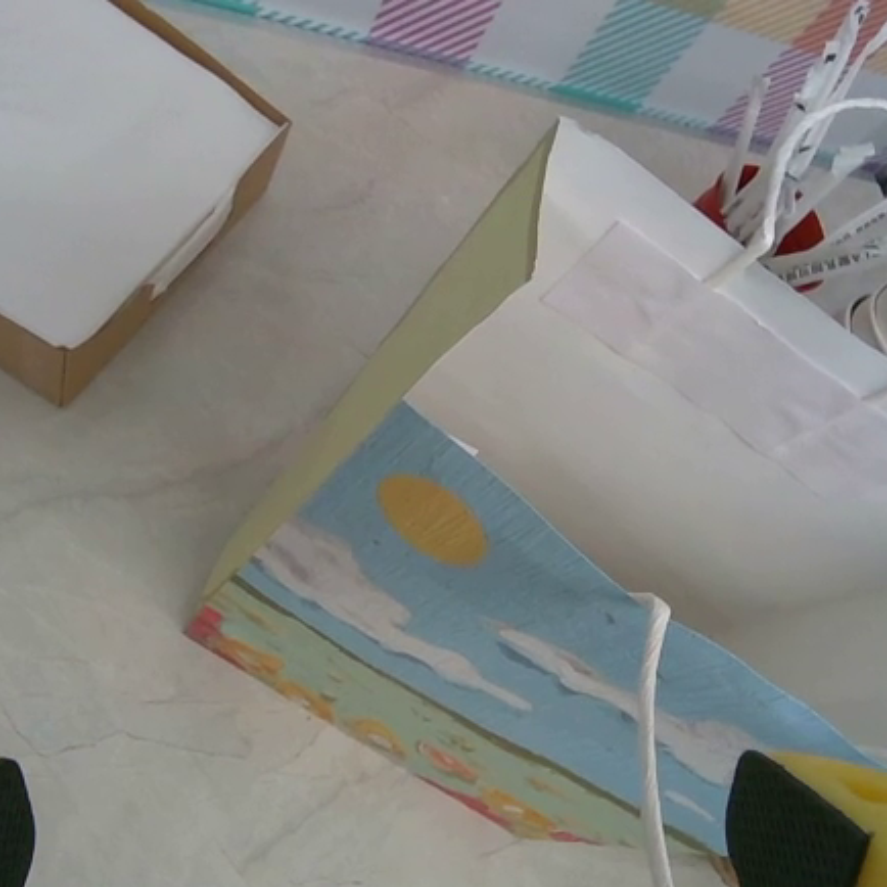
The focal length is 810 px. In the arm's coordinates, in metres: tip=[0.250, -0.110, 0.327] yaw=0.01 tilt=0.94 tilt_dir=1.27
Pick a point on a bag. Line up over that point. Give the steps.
Bag: at (548, 593)
Going straight down, the gripper lands at: (105, 837)
Gap right in the picture ~ 0.071 m
Gap up in the picture ~ 0.050 m
Picture right, in the arm's axes = (cos(yaw), sin(yaw)) = (cos(0.01), sin(0.01)) = (1.000, 0.010)
Picture up, in the arm's axes = (-sin(yaw), cos(yaw)) = (-0.010, 1.000)
Move = gap right * picture right + gap up * picture up = 0.071 * (1.000, 0.010) + 0.050 * (-0.010, 1.000) = (0.070, 0.051) m
Target = tip + move = (0.250, -0.110) + (0.070, 0.051) = (0.320, -0.059) m
Length of the move = sqrt(0.070**2 + 0.051**2) = 0.087 m
Lined up already (within 0.02 m)? 0.087 >= 0.02, so no
